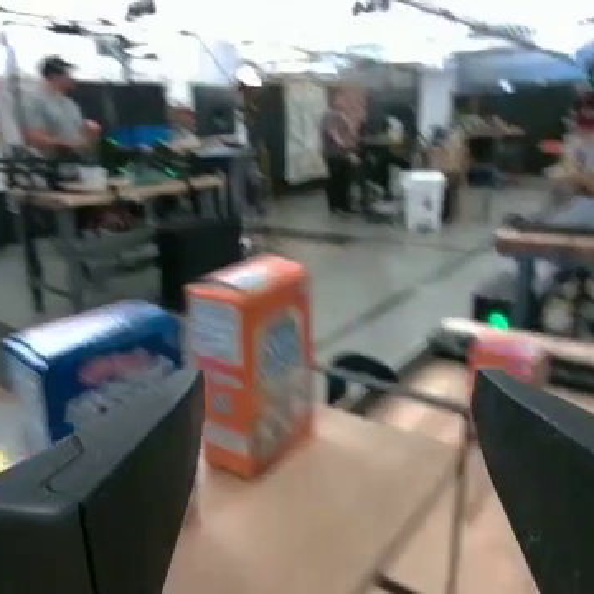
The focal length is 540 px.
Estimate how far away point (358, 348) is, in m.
3.074
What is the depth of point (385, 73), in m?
5.417
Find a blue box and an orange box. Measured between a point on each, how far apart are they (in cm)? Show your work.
Blue box: at (101, 355), depth ≈ 24.0 cm
Orange box: at (248, 302), depth ≈ 29.9 cm
Difference across the image ≈ 6.5 cm
Depth difference = 29.9 - 24.0 = 5.9 cm
Distance = sqrt(difference across the image^2 + depth difference^2) = sqrt(6.5^2 + 5.9^2) = 8.8 cm
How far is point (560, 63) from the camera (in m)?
5.405
